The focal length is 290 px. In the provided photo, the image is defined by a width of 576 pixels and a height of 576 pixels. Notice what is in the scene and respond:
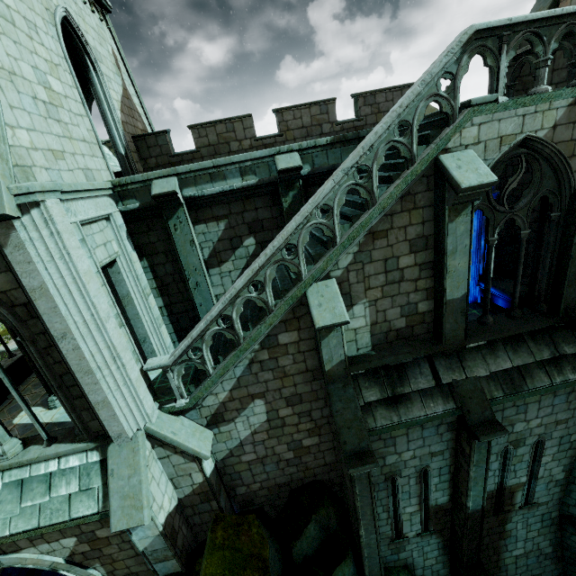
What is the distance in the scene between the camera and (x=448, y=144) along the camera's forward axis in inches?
229

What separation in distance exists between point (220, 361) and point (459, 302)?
610 cm

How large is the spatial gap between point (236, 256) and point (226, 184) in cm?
213

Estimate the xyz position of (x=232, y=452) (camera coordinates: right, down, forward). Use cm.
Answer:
(-160, 475, 834)

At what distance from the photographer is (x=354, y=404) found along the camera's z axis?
7129 mm

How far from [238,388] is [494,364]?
6.62 m

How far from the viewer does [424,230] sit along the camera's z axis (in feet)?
21.8

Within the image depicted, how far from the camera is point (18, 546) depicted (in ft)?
22.0

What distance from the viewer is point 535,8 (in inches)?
387

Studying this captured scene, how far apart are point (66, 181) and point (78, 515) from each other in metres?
7.25

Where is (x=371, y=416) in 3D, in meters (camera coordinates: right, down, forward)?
(2.04, 3.14, 7.05)

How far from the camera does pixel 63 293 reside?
5270 millimetres

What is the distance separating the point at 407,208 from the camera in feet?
21.0

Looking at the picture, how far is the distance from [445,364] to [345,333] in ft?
8.80

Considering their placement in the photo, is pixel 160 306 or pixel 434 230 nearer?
pixel 434 230

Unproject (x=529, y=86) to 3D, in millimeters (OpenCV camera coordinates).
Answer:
(6903, -5746, 8227)

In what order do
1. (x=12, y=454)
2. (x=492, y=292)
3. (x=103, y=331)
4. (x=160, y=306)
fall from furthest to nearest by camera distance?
(x=492, y=292) > (x=160, y=306) > (x=12, y=454) > (x=103, y=331)

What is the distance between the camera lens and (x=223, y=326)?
6812 mm

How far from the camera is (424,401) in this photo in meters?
7.12

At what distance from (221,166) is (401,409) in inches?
304

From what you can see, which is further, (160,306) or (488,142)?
(160,306)

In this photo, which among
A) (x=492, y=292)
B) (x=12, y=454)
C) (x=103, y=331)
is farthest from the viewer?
(x=492, y=292)
